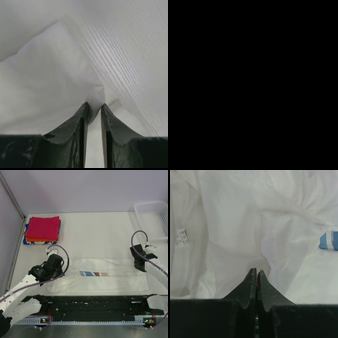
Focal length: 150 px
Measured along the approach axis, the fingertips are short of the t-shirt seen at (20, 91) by 29 millimeters.
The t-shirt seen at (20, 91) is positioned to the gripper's left.
